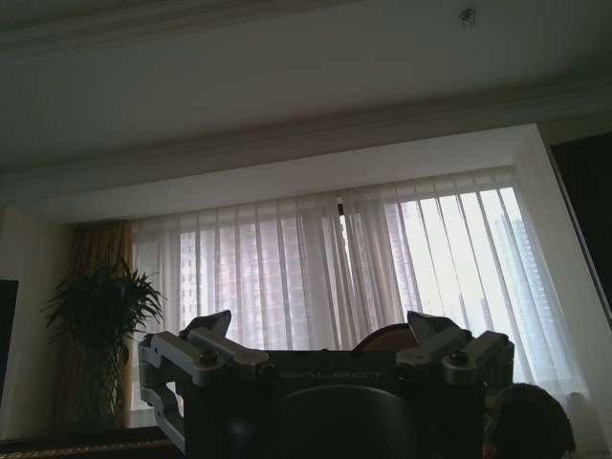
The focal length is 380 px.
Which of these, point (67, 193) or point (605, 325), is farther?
point (67, 193)

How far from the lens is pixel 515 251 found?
307.2 centimetres

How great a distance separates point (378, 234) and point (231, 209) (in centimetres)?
135.0

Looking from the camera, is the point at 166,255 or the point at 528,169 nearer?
the point at 528,169

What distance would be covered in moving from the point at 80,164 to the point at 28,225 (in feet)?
2.355

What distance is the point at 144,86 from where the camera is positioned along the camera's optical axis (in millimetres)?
2093

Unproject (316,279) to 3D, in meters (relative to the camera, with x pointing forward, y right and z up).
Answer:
(3.195, 0.134, -0.405)

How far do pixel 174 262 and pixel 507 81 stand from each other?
2964mm

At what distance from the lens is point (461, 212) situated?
3222 millimetres

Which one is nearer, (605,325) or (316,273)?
(605,325)

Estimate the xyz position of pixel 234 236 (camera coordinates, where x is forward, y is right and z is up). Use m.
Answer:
(3.401, -0.604, -0.040)

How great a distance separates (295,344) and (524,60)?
2.480 meters

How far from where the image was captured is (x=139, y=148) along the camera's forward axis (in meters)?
2.698

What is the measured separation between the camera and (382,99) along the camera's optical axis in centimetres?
246.3

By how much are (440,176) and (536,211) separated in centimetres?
95.1

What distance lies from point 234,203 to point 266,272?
674 millimetres

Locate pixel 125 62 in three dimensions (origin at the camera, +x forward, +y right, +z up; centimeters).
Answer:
(190.7, -90.3, 87.4)

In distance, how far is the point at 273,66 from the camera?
205.8 cm

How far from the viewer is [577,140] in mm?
2228

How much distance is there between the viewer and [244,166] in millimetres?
2631

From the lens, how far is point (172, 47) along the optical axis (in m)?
1.854
